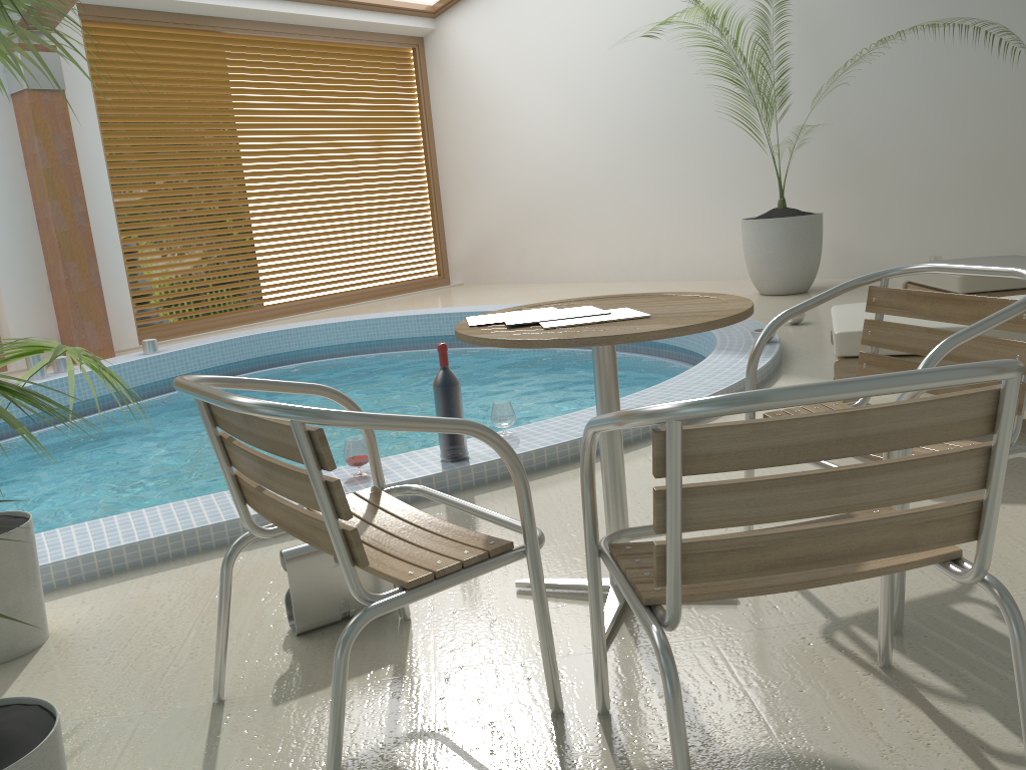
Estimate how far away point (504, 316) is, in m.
2.169
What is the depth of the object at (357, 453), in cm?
321.6
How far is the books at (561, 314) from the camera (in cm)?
209.4
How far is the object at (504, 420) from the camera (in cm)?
356.6
